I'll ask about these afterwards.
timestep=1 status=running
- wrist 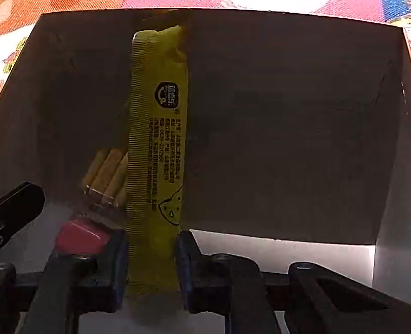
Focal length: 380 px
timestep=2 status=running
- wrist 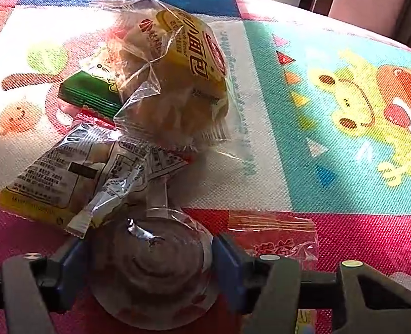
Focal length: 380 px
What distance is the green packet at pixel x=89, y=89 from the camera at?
Roughly 8.5 in.
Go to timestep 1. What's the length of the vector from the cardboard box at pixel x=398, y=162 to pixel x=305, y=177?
They're about 2.1 in apart.
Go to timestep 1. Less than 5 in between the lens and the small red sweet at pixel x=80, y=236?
no
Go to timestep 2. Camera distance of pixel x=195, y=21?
Its depth is about 7.8 in.
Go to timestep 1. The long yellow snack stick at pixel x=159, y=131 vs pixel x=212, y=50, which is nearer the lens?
Going with the long yellow snack stick at pixel x=159, y=131.
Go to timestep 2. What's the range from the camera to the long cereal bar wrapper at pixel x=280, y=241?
Approximately 6.7 in.
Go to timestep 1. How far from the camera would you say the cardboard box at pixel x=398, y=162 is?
6.6 in or so.
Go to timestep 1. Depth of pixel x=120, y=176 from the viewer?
Estimated at 7.5 in.
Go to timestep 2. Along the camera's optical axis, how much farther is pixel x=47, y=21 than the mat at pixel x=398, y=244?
2.8 in behind.
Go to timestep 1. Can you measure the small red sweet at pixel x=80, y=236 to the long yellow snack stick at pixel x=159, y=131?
Straight line: 2.7 in.
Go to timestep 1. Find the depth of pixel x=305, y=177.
The camera is 8.0 in from pixel x=305, y=177.
